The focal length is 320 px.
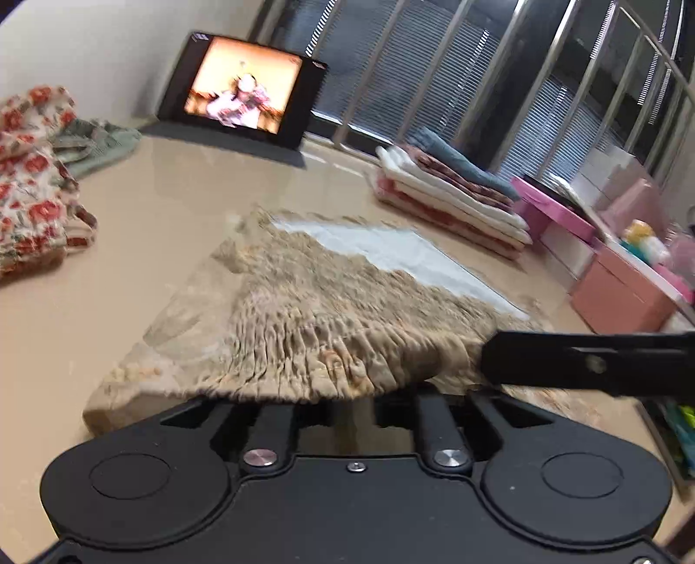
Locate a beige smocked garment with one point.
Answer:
(330, 312)

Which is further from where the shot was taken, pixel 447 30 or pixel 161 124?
pixel 447 30

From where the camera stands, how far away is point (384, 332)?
0.10m

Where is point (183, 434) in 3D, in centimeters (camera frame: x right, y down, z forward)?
(-4.0, 3.5, 6.2)

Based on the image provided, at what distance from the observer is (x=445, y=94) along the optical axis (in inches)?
28.02

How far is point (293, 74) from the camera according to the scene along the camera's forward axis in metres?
0.51

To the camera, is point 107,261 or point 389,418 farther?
point 107,261

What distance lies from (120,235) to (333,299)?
0.17 m

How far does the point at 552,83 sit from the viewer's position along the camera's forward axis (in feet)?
2.21

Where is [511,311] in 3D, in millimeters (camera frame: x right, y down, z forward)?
(178, 31, 342)

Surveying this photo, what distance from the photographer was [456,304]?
0.29 metres

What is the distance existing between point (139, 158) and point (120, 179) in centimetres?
7.6

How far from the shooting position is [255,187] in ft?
1.14

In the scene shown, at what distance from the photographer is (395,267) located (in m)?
0.31

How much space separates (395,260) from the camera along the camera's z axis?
323 mm

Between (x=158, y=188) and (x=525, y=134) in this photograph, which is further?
(x=525, y=134)

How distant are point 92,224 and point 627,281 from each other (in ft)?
2.18

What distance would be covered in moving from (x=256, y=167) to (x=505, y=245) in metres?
0.42
